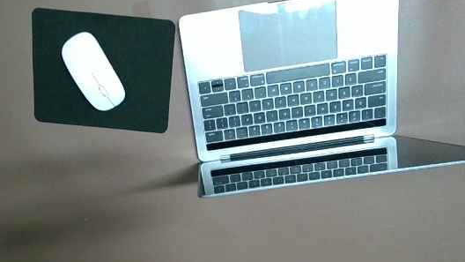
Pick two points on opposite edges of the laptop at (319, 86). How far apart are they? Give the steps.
True size ~ 30.1 cm
Edges: (191, 106), (396, 75)
Apparent size = sqrt((396 - 191)**2 + (106 - 75)**2) = 207 px
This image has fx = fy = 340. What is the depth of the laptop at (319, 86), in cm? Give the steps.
Depth = focal length * true size / apparent size = 340 * 30.1 / 207 = 49.4 cm
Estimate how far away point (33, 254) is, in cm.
58.7
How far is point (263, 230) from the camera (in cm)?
56.7
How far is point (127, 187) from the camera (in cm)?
55.0
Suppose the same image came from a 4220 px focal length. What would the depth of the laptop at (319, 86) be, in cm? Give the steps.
Depth = focal length * true size / apparent size = 4220 * 30.1 / 207 = 613.6 cm
